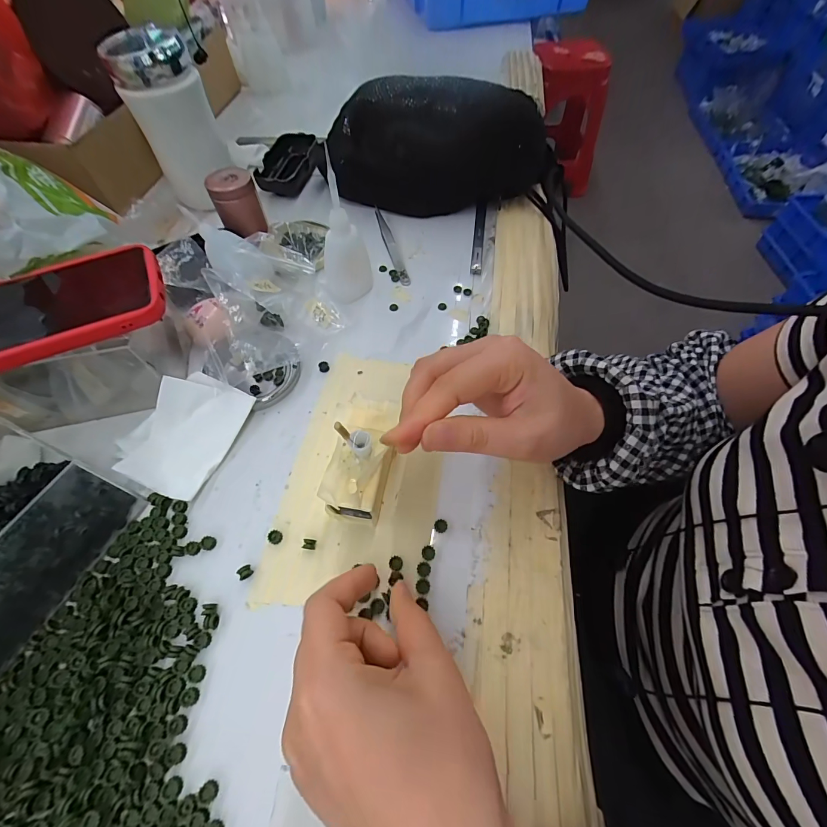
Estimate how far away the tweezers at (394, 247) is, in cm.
40.5
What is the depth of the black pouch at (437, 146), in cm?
40.3
